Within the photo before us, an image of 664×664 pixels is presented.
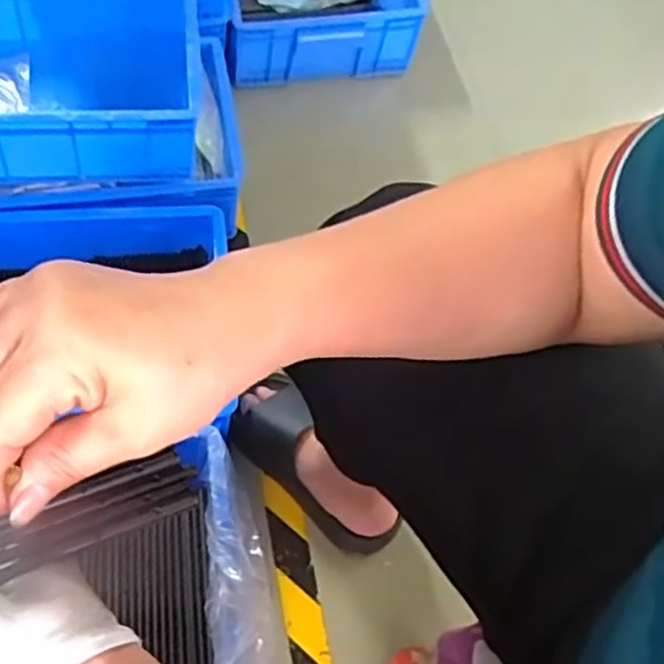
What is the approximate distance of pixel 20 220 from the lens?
87.6 centimetres

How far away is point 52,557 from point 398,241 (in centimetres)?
19.8

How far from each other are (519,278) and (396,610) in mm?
548

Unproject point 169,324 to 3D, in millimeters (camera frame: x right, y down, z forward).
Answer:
(-57, -2, 244)

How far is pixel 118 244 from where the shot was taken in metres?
0.934

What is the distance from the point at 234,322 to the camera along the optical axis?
262 mm

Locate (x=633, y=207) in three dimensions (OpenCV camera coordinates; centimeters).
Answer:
(11.5, -4.5, 32.6)

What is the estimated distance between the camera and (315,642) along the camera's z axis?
741 millimetres

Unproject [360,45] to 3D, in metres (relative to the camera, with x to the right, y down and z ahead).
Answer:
(0.029, -0.439, 1.244)

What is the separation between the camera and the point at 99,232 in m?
0.916

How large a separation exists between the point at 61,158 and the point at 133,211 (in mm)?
111

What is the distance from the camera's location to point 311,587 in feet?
2.550

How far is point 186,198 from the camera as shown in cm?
93.9

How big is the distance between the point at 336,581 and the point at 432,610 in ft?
0.357

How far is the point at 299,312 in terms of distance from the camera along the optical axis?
0.282 m

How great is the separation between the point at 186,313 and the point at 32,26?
0.991m

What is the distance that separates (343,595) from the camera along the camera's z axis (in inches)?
30.61

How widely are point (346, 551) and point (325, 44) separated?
0.812 m
